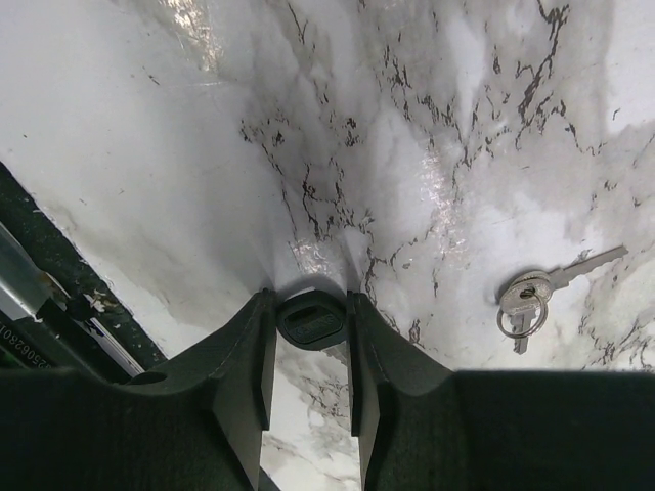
Query: Need to know the nearer one: the point at (448, 23) or the point at (374, 471).
Result: the point at (374, 471)
Query: Need to know the nearer one: the point at (443, 203) or the point at (176, 383).
Result: the point at (176, 383)
Query: What depth does the camera see the point at (179, 244) at?
Result: around 0.136 meters
Query: What depth does the camera see the point at (346, 278) at?
Result: around 0.147 meters
Query: Please tell me the depth of the point at (547, 206) as seen from the camera.
Result: around 0.133 meters
Query: What's the spatial distance between the point at (374, 471) and the point at (443, 203)?
Result: around 0.086 meters
Query: Could you tell me how far apart the point at (448, 23) and the point at (547, 206) really are?
Result: around 0.068 meters
